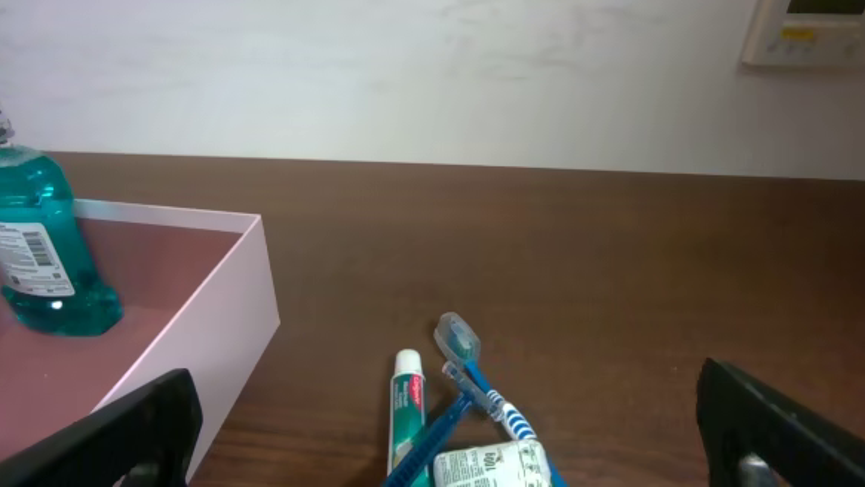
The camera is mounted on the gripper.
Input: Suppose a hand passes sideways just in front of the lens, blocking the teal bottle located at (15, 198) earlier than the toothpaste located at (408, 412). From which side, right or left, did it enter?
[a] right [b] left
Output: b
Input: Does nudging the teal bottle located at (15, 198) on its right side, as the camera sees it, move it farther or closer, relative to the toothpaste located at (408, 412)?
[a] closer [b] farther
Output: b
